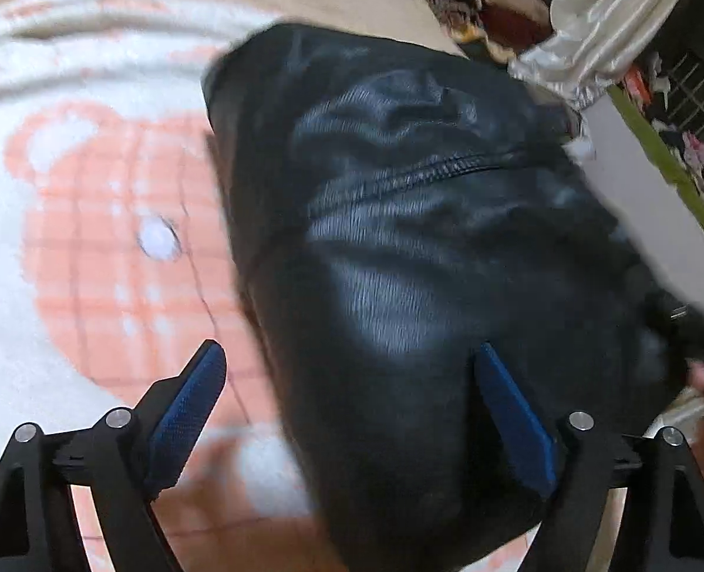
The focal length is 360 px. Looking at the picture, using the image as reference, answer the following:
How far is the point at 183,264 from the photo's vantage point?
0.648 ft

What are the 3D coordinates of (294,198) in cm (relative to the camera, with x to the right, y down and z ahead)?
(-2.3, -3.5, 13.9)

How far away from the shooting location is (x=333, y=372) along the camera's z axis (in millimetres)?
123

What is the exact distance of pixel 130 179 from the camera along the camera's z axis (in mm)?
203

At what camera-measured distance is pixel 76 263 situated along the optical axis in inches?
6.38

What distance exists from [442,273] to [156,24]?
40.1 cm

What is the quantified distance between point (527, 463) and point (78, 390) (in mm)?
187

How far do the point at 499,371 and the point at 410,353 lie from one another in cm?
3.2

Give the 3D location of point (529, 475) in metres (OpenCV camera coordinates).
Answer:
(0.040, 0.044, 0.066)

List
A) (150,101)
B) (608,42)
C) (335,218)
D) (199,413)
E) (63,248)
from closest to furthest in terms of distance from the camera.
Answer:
(199,413), (335,218), (63,248), (150,101), (608,42)

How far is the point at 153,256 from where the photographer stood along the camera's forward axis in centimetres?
19.0

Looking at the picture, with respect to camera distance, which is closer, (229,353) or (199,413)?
(199,413)

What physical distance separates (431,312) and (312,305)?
0.04 metres

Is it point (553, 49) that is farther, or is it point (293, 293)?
point (553, 49)

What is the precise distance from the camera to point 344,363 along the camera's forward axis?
122 millimetres

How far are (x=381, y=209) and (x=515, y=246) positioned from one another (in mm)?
55

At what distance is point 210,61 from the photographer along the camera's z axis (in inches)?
11.32

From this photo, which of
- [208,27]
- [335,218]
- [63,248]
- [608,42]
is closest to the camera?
[335,218]

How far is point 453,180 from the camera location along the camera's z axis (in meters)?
0.13

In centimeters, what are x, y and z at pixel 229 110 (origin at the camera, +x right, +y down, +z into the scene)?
(-7.1, -9.9, 18.0)

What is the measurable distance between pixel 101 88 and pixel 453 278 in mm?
312

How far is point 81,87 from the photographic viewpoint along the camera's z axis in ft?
0.68
